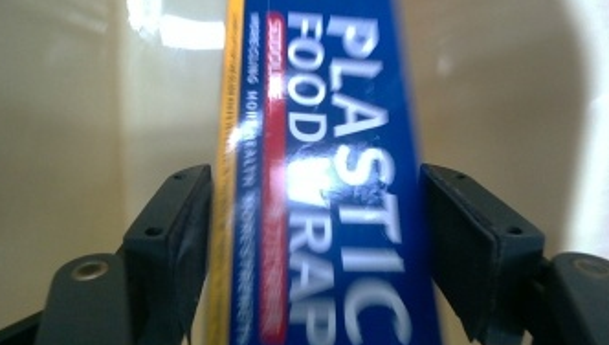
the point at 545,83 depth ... 270 mm
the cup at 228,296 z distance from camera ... not in this picture
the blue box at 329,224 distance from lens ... 89 mm
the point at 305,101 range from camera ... 98 mm
